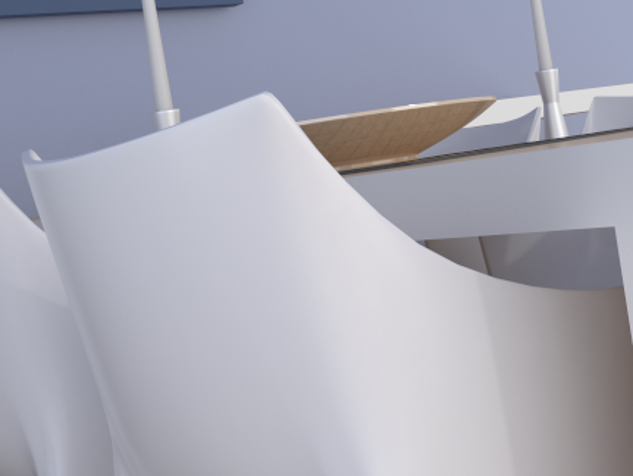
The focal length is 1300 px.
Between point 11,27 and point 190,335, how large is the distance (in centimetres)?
226

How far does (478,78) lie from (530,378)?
301cm

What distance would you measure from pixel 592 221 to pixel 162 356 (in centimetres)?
36

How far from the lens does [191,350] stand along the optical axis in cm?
105

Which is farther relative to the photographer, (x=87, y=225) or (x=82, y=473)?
(x=82, y=473)

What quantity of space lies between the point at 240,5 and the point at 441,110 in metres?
1.70

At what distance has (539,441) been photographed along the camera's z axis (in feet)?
3.51

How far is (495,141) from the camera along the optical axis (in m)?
2.95

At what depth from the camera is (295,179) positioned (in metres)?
0.96

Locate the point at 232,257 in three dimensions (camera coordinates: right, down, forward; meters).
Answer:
(-0.06, 0.01, 0.99)

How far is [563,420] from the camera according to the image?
1086mm

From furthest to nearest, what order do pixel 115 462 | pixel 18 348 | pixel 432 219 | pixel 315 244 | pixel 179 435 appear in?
1. pixel 18 348
2. pixel 115 462
3. pixel 432 219
4. pixel 179 435
5. pixel 315 244

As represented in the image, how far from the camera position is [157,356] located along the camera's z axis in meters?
1.08

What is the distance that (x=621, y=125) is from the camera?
2596mm

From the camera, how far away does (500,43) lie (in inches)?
160

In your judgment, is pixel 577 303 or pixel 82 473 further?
pixel 82 473

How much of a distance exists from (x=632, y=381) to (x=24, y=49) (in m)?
2.31

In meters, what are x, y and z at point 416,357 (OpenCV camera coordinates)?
(0.08, 0.09, 1.00)

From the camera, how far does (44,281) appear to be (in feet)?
4.76

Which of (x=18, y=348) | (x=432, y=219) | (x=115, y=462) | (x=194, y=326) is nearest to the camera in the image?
(x=194, y=326)

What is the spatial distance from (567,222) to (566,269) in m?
1.54

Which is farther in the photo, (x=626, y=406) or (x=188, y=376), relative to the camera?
(x=626, y=406)

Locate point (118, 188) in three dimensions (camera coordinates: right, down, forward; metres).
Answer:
(-0.16, -0.04, 1.04)
